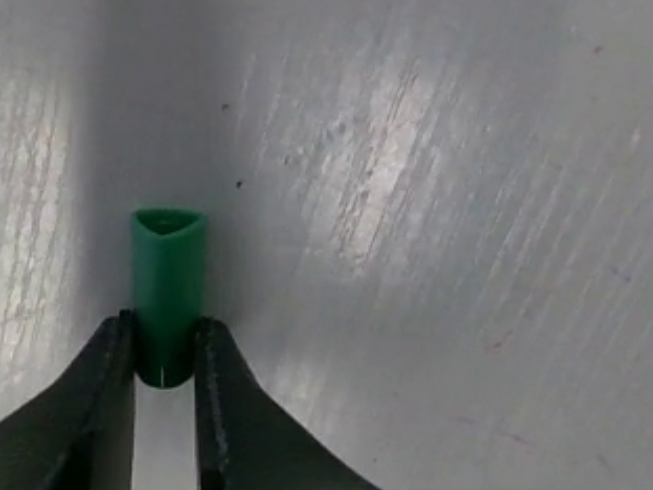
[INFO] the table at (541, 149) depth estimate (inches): 6
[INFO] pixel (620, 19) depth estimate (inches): 5
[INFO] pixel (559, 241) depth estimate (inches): 6
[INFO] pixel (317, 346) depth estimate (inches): 6
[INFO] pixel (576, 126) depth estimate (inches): 6
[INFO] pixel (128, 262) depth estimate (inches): 6
